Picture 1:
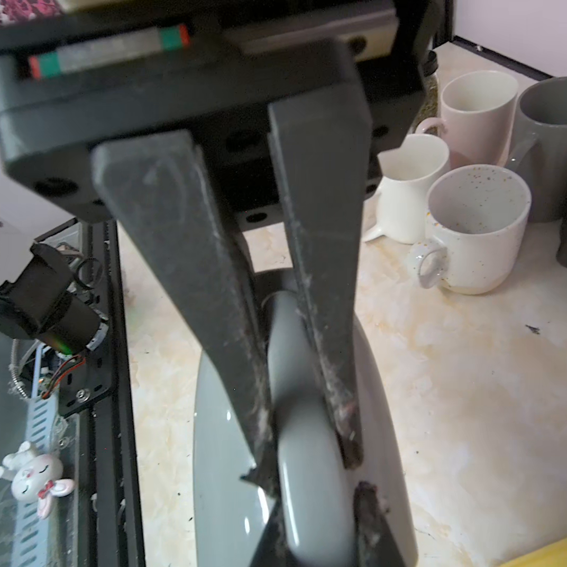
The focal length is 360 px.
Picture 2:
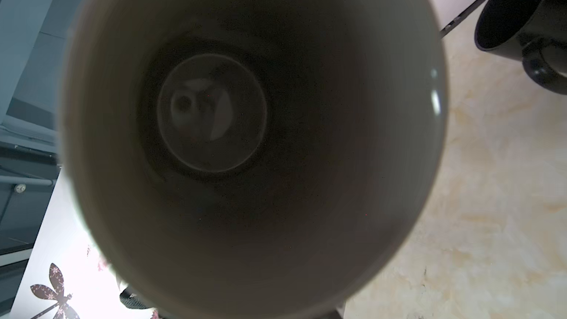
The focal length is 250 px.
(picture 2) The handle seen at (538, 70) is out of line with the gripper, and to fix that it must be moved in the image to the left.
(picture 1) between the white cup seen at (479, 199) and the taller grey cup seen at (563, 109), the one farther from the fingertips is the taller grey cup.
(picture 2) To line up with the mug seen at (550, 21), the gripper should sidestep right.
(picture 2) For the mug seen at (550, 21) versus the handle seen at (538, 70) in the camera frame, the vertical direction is up.
